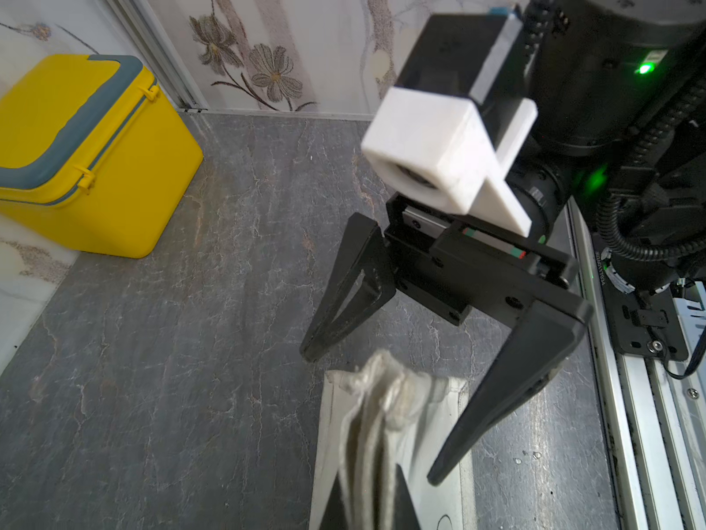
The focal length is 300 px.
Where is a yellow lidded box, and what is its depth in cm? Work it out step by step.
Pixel: (79, 152)
Opposite edges: (34, 231), (122, 55)
Size in the image = sqrt((122 - 34)^2 + (231 - 55)^2) = 197 px
Physical size: about 22.0 cm
Depth = focal length * physical size / size in the image = 300 * 22.0 / 197 = 33.5 cm
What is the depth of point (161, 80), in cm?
49.1
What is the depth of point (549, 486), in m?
0.285
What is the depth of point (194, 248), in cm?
39.6
